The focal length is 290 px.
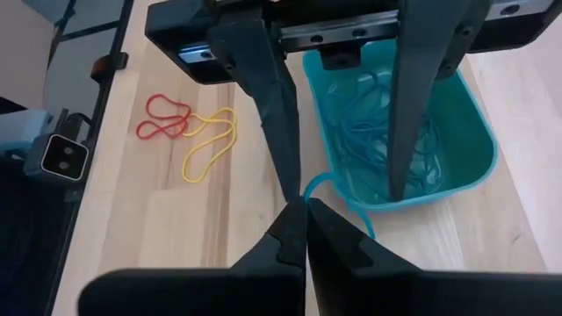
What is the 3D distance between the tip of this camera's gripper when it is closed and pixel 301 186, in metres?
0.149

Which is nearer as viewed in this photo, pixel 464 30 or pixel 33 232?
pixel 464 30

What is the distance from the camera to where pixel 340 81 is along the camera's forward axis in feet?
0.919

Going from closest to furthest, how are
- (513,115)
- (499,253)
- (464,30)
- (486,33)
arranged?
(464,30) < (486,33) < (499,253) < (513,115)

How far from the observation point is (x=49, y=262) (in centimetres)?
30.3

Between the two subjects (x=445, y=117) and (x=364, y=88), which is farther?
(x=364, y=88)

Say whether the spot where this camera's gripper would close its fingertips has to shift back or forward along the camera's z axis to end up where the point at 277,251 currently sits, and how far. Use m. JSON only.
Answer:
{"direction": "back", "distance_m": 0.045}

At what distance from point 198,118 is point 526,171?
30.5 centimetres

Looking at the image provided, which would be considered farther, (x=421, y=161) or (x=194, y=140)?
(x=194, y=140)

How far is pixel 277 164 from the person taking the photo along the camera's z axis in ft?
0.402

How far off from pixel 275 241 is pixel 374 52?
0.241 meters

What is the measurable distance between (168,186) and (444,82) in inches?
10.67

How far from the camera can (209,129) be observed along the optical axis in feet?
1.021

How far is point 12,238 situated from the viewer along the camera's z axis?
32.9 cm

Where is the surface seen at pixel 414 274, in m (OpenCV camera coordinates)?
(0.018, 0.015, 0.038)

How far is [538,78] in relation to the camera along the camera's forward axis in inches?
9.42

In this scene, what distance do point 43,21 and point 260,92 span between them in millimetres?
2780

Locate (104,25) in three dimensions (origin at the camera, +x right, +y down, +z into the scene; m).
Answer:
(-1.234, -0.947, 1.965)

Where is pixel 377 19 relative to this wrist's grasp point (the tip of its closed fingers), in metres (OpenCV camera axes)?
(0.032, -0.081, 0.017)

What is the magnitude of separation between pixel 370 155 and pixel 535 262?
0.133 m

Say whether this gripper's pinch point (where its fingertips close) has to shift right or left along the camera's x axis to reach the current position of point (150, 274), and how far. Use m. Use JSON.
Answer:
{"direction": "left", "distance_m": 0.027}

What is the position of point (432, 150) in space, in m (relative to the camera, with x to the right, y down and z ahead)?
(0.125, -0.009, 0.235)

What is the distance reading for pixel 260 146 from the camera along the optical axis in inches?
11.29

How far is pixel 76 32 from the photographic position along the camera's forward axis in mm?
2028

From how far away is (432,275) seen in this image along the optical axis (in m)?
0.035

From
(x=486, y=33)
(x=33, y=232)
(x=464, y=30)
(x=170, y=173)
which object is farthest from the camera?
(x=33, y=232)

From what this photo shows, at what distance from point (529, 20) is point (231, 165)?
9.34 inches
